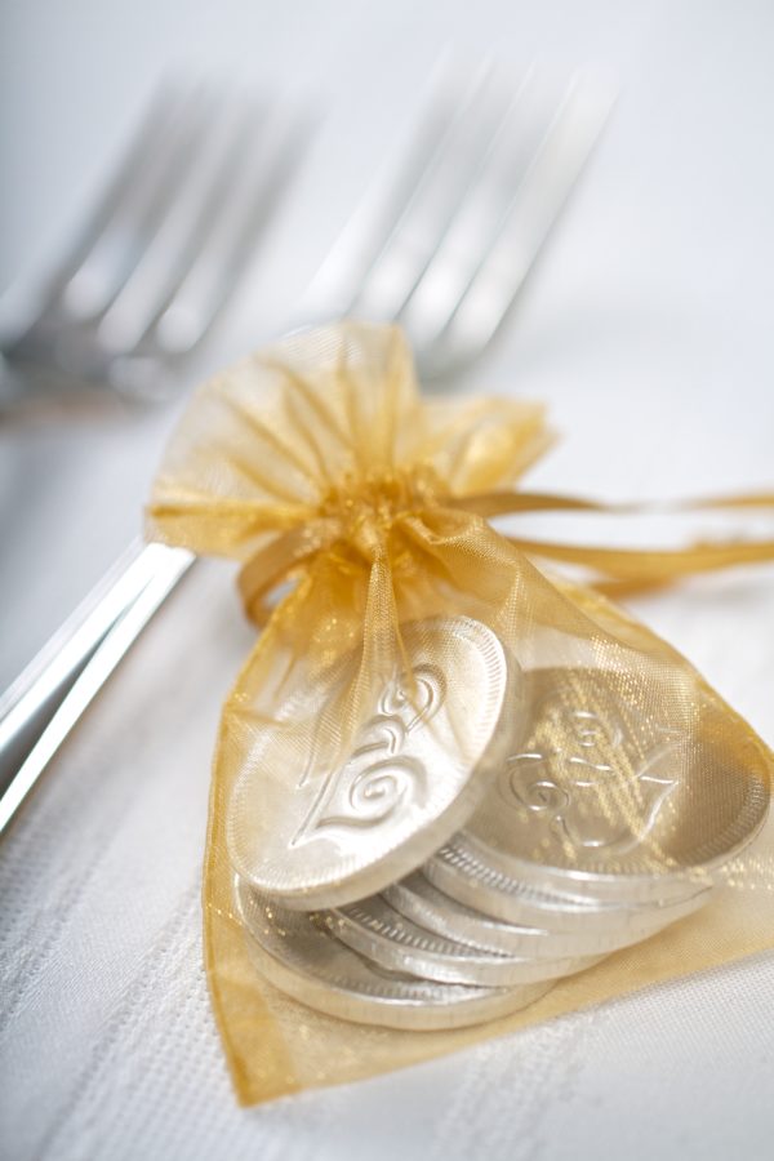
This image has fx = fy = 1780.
* **the silver foil wrapped coin at column 526, row 937 max extent:** 3.5 centimetres
* **depth of the silver foil wrapped coin at column 526, row 937:** 20.2 centimetres
